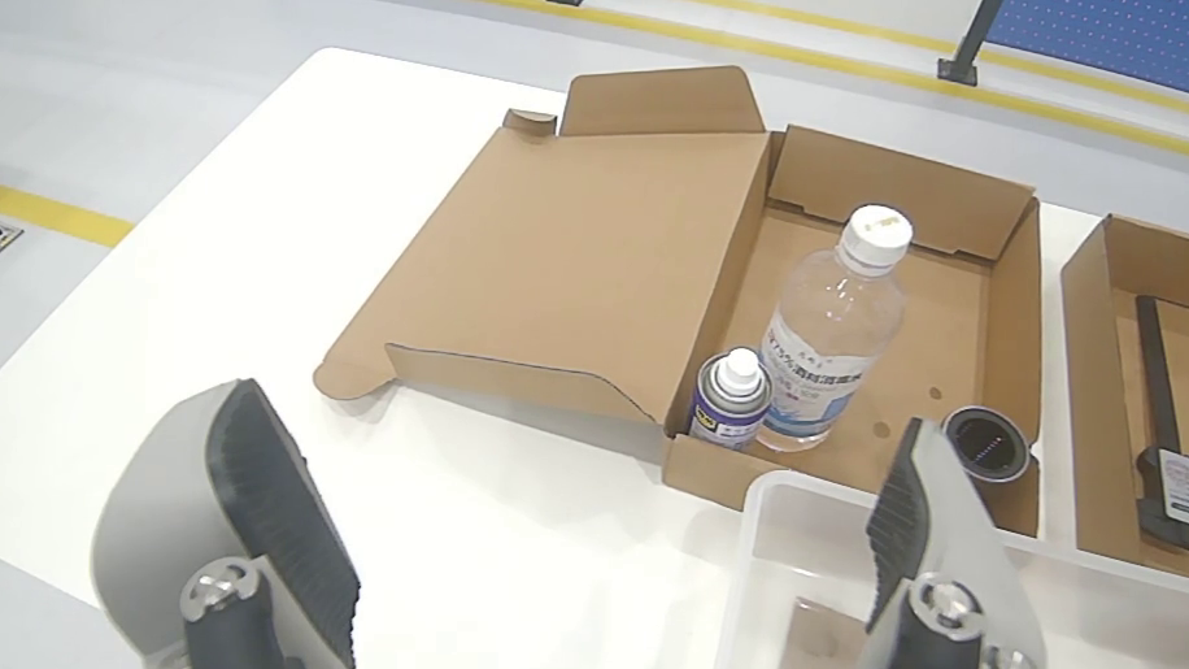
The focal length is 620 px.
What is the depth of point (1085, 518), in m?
0.392
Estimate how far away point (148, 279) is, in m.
0.522
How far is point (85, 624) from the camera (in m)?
1.087
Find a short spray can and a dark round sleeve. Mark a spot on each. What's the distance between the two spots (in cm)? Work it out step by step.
Short spray can: pixel (731, 405), depth ≈ 34.3 cm
Dark round sleeve: pixel (988, 447), depth ≈ 36.2 cm
Difference across the image ≈ 16.0 cm
Depth difference = 36.2 - 34.3 = 1.9 cm
Straight-line distance = sqrt(difference across the image^2 + depth difference^2) = sqrt(16.0^2 + 1.9^2) = 16.1 cm
